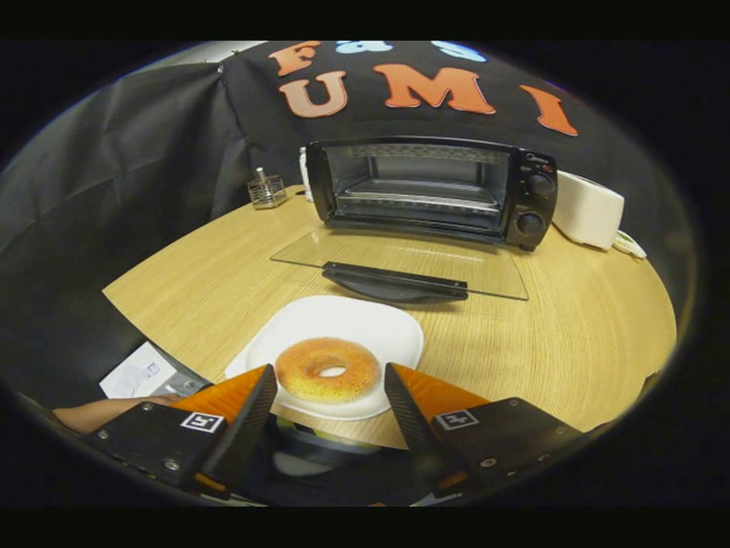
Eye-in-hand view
Give me the range from the camera to the white plate near x=369, y=323. (Unit: mm) A rough figure will do.
=> Roughly 242 millimetres
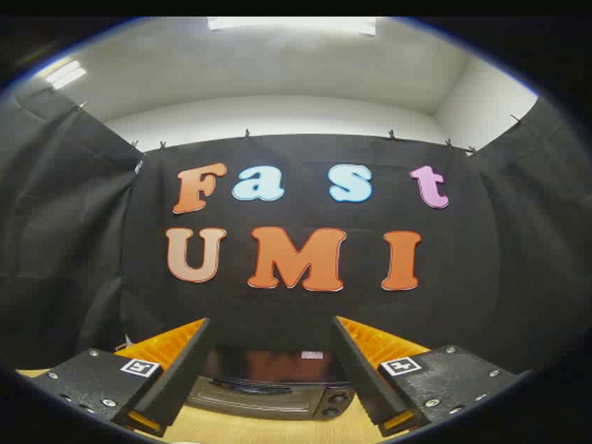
Give me the range from the camera to the oven near x=275, y=391. (Unit: mm) A rough figure will do.
=> Roughly 330 millimetres
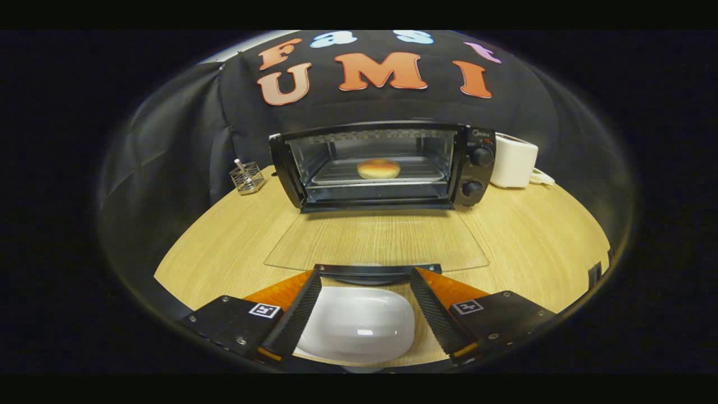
Give me the range from the camera to the dark handle bar near x=373, y=270. (Unit: mm) A rough figure will do.
=> Roughly 196 millimetres
